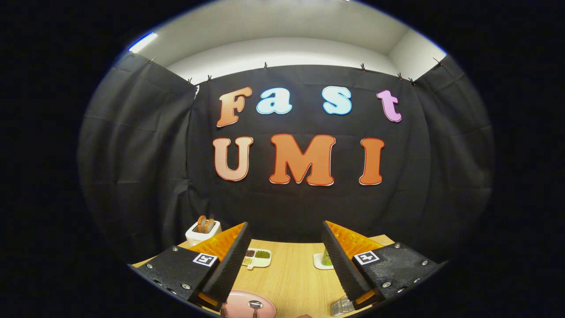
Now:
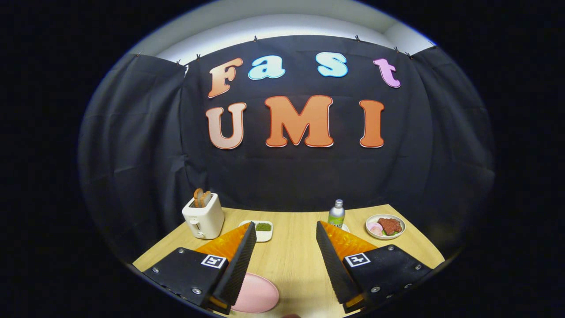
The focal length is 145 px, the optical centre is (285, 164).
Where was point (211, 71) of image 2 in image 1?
[221, 98]
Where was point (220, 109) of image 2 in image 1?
[228, 141]
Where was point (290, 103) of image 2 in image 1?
[295, 142]
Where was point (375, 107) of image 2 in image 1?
[376, 145]
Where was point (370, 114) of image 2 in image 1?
[370, 152]
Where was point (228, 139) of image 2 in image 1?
[233, 172]
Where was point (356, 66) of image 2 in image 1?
[360, 102]
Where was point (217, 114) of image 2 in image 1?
[224, 145]
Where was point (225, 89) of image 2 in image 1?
[233, 120]
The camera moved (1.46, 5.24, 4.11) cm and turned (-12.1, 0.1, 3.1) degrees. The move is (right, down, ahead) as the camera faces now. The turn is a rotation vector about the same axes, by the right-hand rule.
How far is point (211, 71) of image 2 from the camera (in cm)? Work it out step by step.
Same point in image 1: (221, 98)
Lens distortion: too large to triangulate
Depth by eye ~ 68.3 cm
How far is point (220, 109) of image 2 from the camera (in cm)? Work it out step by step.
Same point in image 1: (228, 141)
Lens distortion: too large to triangulate
Depth by eye ~ 74.5 cm
